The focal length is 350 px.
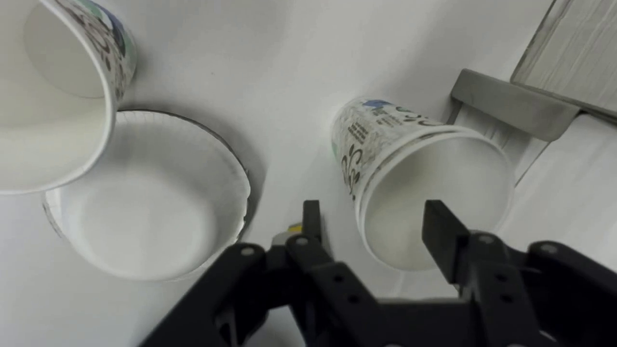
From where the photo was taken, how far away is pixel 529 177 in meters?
0.255

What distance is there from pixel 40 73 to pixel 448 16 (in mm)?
284

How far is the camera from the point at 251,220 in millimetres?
317

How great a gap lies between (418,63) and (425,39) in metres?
0.019

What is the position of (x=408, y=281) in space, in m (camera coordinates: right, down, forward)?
(0.111, 0.121, 0.402)

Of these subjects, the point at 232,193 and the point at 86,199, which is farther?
the point at 232,193

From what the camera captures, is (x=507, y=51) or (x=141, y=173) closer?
(x=141, y=173)

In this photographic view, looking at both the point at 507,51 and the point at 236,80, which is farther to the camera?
the point at 507,51

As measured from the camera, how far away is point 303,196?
31.7 cm

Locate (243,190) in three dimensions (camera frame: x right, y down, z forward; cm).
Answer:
(-5.3, 1.2, 28.2)

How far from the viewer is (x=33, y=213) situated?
0.275m

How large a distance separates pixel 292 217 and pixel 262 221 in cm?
2.8

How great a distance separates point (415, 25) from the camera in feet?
0.870

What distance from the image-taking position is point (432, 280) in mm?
409

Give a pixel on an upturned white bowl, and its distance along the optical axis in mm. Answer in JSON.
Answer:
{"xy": [141, 221], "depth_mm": 243}

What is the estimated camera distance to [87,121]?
0.204m

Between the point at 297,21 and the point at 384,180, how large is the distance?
131 millimetres

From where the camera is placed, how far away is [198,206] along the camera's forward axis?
0.246m
